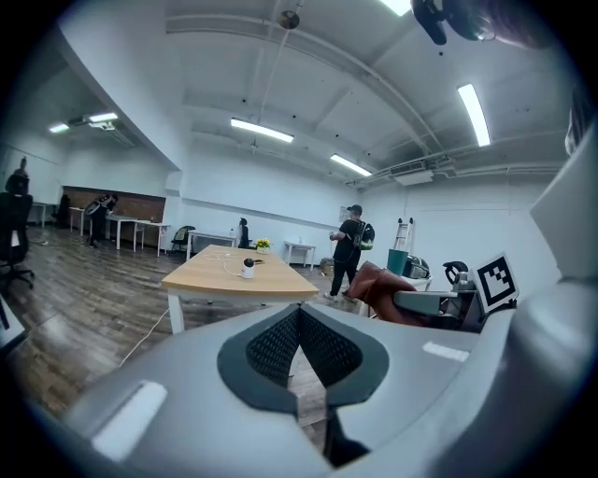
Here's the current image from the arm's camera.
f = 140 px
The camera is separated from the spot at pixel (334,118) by 2.32m.
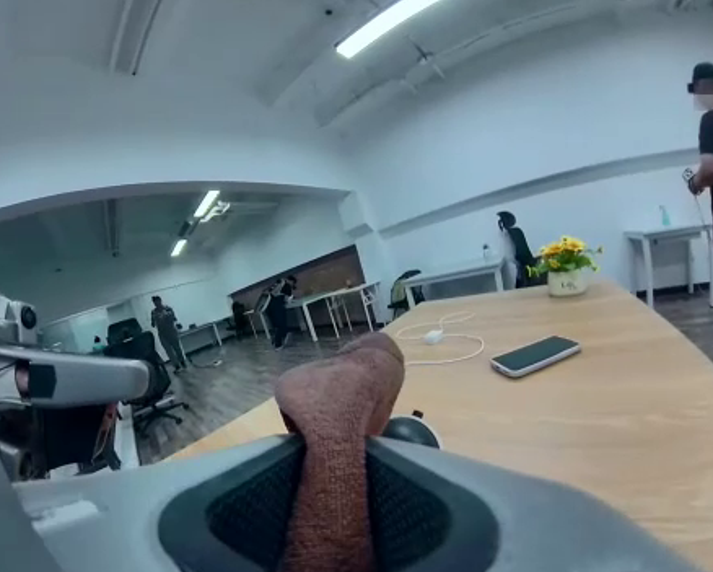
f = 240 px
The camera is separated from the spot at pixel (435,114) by 2.73m.
